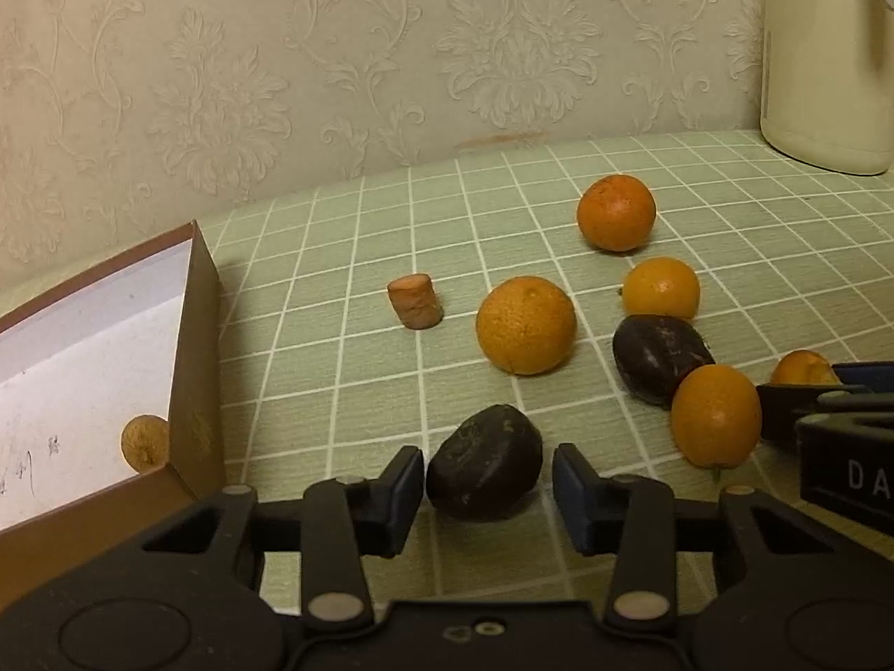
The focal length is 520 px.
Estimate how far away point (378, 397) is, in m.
0.21
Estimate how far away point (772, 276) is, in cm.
24.3
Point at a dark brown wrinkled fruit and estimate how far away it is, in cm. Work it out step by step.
Location: (481, 471)
Opposite edges: (444, 512), (528, 420)
Apparent size = sqrt((528 - 444)**2 + (512 - 420)**2) = 125 px
Actual size ~ 3.6 cm
Distance = focal length * actual size / apparent size = 520 * 3.6 / 125 = 15.0 cm
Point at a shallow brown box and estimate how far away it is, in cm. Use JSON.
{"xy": [122, 324], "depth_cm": 28.1}
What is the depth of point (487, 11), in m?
0.36
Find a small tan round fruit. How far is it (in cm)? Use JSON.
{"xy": [145, 440], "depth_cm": 16.9}
